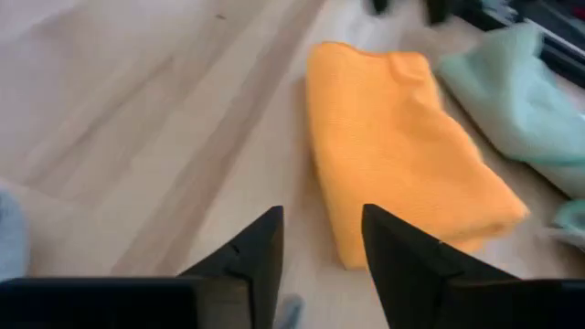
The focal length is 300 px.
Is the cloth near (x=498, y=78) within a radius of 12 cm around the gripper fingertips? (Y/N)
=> N
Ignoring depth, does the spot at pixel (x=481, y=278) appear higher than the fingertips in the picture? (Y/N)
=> N
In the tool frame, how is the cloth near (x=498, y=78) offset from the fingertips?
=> 17.3 cm right, 3.6 cm up, 18.1 cm forward
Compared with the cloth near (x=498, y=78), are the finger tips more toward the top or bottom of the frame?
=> bottom
